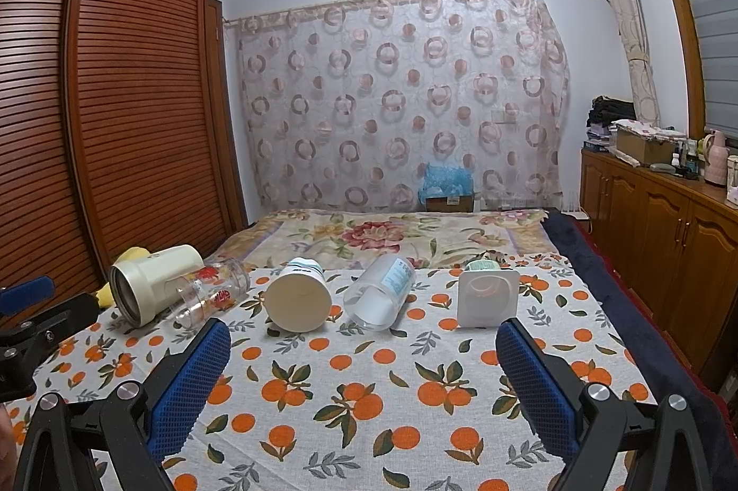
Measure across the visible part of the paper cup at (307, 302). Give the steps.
Physical size: about 6.8 cm
Endpoints: (277, 277), (326, 318)
Size in the image = sqrt((326 - 277)^2 + (318 - 277)^2) = 64 px
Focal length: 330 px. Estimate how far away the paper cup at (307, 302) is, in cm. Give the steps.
Distance from the camera = focal length * physical size / size in the image = 330 * 6.8 / 64 = 35.1 cm
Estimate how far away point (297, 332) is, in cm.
34.0
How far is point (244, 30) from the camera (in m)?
2.011
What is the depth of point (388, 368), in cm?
27.9
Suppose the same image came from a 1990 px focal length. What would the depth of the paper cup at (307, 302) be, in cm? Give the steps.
Distance from the camera = focal length * physical size / size in the image = 1990 * 6.8 / 64 = 211.4 cm
